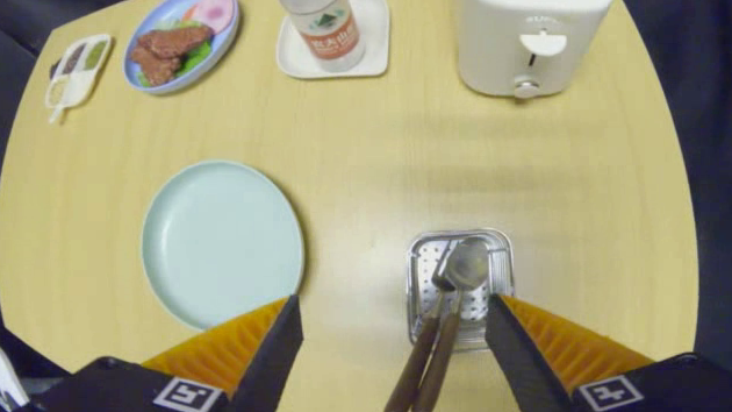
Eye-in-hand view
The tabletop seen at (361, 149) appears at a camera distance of 397 mm.
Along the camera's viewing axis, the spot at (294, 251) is 372 mm out.
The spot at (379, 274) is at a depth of 371 mm.
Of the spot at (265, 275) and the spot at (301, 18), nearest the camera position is the spot at (301, 18).
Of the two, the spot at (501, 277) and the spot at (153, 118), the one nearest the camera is the spot at (501, 277).
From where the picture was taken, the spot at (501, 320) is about 133 mm away.
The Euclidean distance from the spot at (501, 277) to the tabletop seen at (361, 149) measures 209 mm.
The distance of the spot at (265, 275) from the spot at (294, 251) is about 48 mm.
